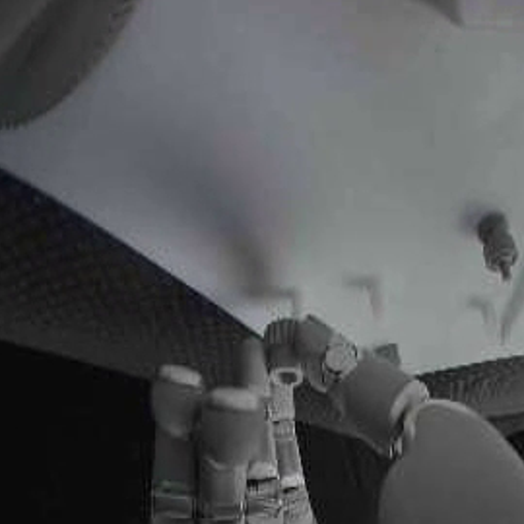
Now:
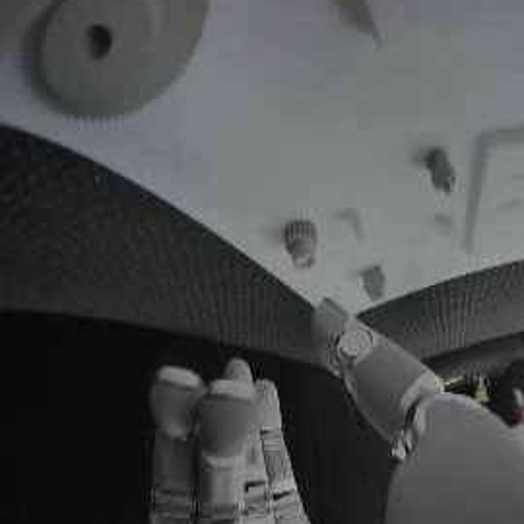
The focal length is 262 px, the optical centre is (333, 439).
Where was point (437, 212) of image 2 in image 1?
[474, 293]
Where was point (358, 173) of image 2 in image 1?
[386, 231]
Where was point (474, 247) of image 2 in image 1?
[509, 337]
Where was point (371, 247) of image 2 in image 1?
[389, 323]
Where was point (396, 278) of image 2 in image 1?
[411, 357]
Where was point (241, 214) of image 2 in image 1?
[222, 264]
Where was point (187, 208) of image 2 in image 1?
[149, 248]
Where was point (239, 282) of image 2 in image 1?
[225, 341]
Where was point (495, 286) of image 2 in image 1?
[517, 371]
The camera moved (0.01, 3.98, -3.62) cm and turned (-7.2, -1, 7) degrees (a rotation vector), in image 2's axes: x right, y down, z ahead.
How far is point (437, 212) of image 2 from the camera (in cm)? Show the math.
In image 1: (474, 293)
Lens distortion: too large to triangulate
Depth by eye ~ 15.5 cm
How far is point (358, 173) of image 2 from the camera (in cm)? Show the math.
In image 1: (386, 231)
Lens distortion: too large to triangulate
Depth by eye ~ 11.8 cm
